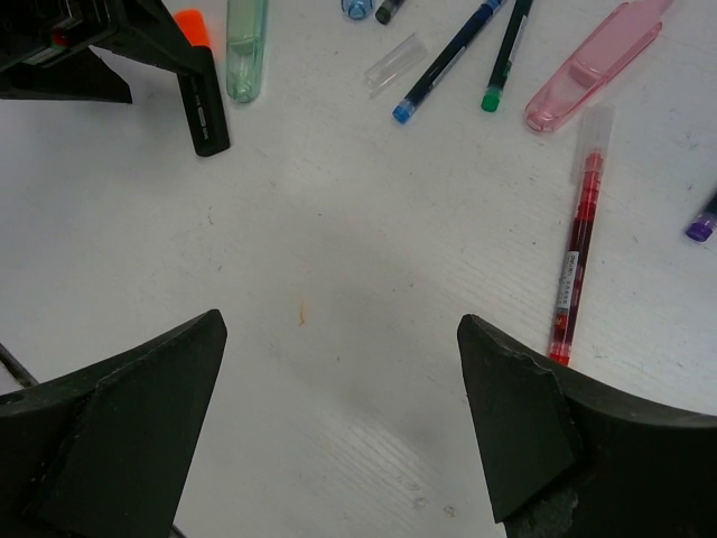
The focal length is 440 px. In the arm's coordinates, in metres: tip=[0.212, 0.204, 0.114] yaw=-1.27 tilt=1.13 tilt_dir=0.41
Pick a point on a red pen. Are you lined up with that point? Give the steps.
Red pen: at (574, 270)
Spot straight below the gripper: (388, 345)
Error right in the image ≈ 0.096 m
Error up in the image ≈ 0.036 m
Image right, in the arm's axes = (cos(yaw), sin(yaw)) = (cos(-1.27), sin(-1.27)) = (0.296, -0.955)
Image up, in the arm's axes = (-sin(yaw), cos(yaw)) = (0.955, 0.296)
Move = error right · image right + error up · image up = 0.096 · (0.296, -0.955) + 0.036 · (0.955, 0.296) = (0.063, -0.081) m
New position = tip + move = (0.212, 0.204) + (0.063, -0.081) = (0.275, 0.123) m
Distance to move = √(0.063² + (-0.081)²) = 0.103 m
Lined up (within 0.02 m)? 0.103 ≥ 0.02, so no
